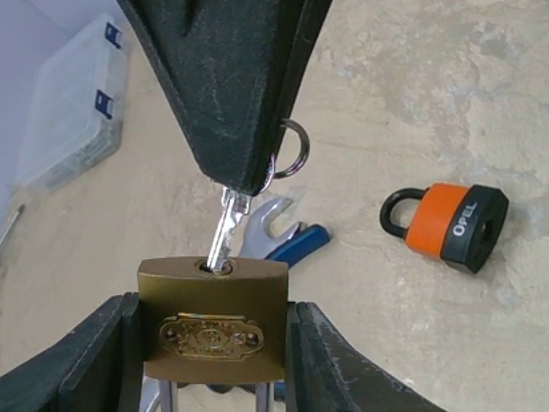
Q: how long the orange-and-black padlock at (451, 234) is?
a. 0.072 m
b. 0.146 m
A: a
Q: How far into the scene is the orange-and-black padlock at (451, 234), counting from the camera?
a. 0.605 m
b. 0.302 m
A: b
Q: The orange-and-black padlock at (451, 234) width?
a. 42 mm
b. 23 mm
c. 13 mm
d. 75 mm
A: a
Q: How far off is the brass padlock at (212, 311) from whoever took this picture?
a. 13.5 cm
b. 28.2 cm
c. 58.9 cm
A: a
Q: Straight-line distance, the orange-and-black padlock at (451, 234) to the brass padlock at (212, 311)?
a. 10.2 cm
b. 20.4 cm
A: b
